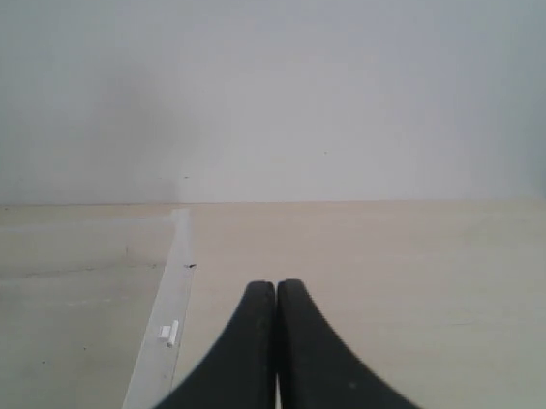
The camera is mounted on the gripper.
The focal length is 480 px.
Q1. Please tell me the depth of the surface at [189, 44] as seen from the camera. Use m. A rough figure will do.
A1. 0.59 meters

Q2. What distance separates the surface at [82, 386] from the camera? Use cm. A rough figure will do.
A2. 39 centimeters

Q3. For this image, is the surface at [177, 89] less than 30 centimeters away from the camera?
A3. no

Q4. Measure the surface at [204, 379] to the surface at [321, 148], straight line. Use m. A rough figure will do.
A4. 0.61 meters

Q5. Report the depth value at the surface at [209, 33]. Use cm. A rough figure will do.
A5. 58 centimeters

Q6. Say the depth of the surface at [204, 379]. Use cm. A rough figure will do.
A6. 8 centimeters

